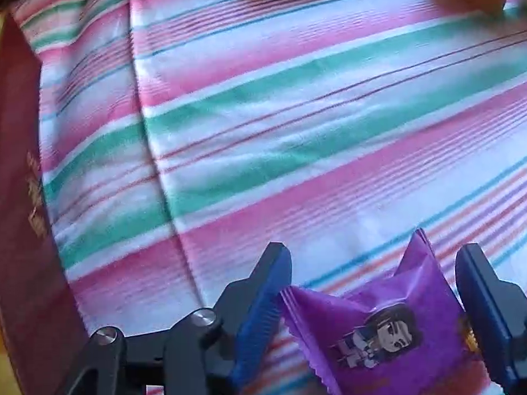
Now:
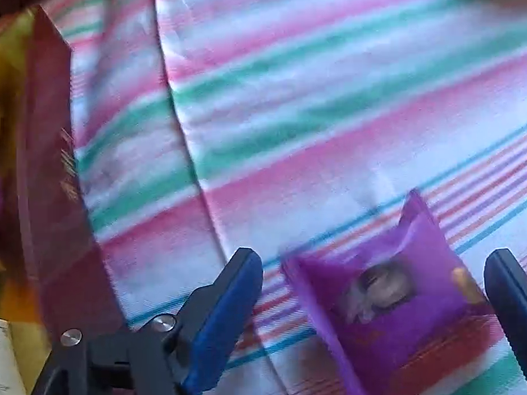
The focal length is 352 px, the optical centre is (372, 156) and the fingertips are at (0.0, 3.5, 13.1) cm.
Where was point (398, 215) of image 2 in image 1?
[390, 261]
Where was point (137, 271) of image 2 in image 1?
[111, 313]
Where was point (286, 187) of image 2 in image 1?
[266, 230]
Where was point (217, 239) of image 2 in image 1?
[194, 283]
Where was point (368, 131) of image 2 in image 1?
[353, 171]
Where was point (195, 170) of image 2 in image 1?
[169, 208]
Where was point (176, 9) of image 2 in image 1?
[152, 24]
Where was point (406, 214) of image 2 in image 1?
[409, 257]
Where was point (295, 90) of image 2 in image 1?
[276, 122]
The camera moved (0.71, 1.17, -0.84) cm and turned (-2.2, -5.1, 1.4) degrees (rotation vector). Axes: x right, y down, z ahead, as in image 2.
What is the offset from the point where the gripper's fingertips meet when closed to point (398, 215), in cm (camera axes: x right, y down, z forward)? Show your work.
Match in image 1: (390, 261)
Lens distortion: too large to triangulate
Estimated depth ≈ 13.8 cm
Right of the camera = (x - centre x) * depth / focal length = (398 - 372) * 13.8 / 352 = 1.0 cm
Down from the camera = (y - centre y) * depth / focal length = (215 - 156) * 13.8 / 352 = 2.3 cm
Offset = (right, down, depth) - fingertips = (1.0, 2.3, 13.8) - (0.0, 3.5, 13.1) = (1.0, -1.2, 0.7) cm
Is that point where the fingertips would close? maybe
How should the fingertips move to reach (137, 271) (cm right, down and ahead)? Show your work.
Match in image 1: (111, 313)
Lens distortion: too large to triangulate
Estimated depth ≈ 11.8 cm
Right of the camera ≈ -9.9 cm
Down from the camera ≈ 4.8 cm
Offset = (right, down, depth) - fingertips = (-9.9, 4.8, 11.8) - (0.0, 3.5, 13.1) = (-9.9, 1.3, -1.3) cm
Is that point where the fingertips would close? no
